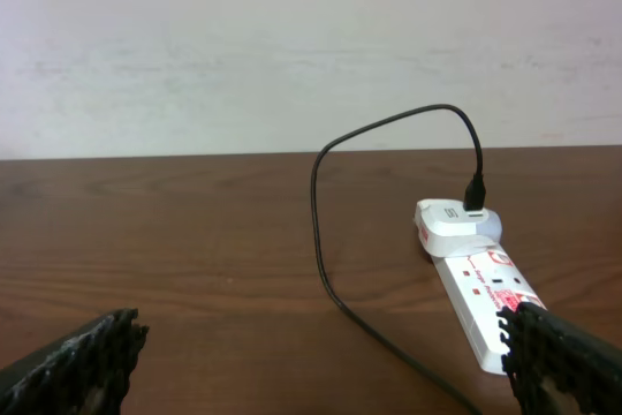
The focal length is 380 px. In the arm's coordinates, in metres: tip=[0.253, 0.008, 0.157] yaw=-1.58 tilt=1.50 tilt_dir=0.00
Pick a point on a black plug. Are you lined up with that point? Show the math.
Black plug: at (473, 201)
Spot straight below the gripper: below the image
Offset right in the image: about 0.141 m
Offset up in the image: about 0.234 m
Image right, in the arm's axes = (cos(yaw), sin(yaw)) = (cos(-1.58), sin(-1.58)) = (-0.009, -1.000)
Image up, in the arm's axes = (-sin(yaw), cos(yaw)) = (1.000, -0.009)
Move = offset right * image right + offset up * image up = 0.141 * (-0.009, -1.000) + 0.234 * (1.000, -0.009) = (0.233, -0.143) m
Target = tip + move = (0.253, 0.008) + (0.233, -0.143) = (0.486, -0.135) m
Length of the move = sqrt(0.233^2 + (-0.143)^2) = 0.273 m
Lined up (within 0.02 m)? 0.273 >= 0.02, so no
